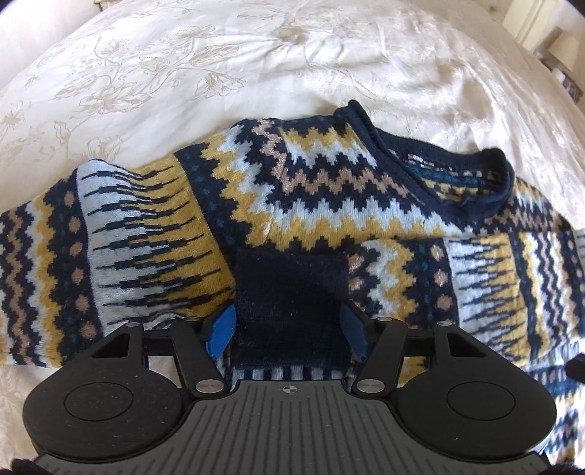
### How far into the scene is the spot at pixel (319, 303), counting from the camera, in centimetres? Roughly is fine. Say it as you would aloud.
fifteen centimetres

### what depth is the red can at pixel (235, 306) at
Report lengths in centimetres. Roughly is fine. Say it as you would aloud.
not found

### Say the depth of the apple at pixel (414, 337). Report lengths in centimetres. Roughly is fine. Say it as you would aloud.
can't see any apple

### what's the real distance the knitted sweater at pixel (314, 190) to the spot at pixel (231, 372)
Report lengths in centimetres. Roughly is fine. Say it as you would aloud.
twelve centimetres

